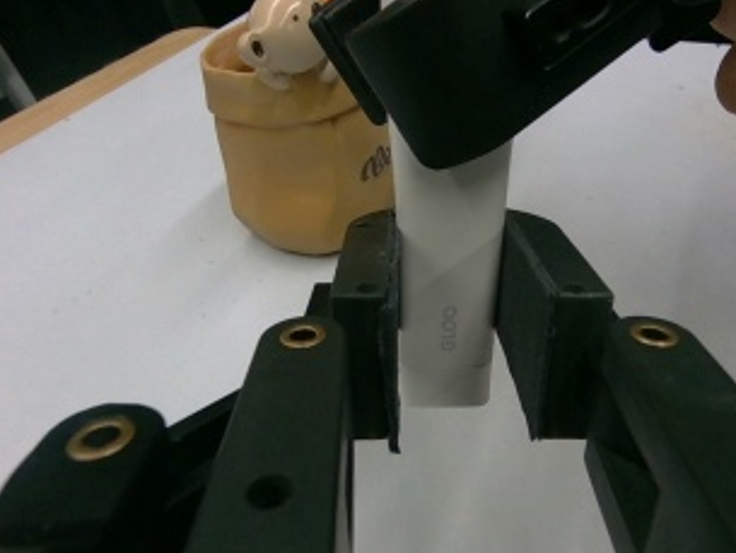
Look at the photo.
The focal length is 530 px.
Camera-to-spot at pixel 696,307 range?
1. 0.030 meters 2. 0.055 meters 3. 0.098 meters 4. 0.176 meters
4. 0.176 meters
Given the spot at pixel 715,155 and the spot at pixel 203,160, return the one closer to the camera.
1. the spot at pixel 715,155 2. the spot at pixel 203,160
1. the spot at pixel 715,155
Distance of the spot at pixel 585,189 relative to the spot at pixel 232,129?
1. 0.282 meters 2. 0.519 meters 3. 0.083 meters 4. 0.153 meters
4. 0.153 meters
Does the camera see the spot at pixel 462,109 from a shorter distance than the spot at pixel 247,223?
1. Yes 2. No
1. Yes
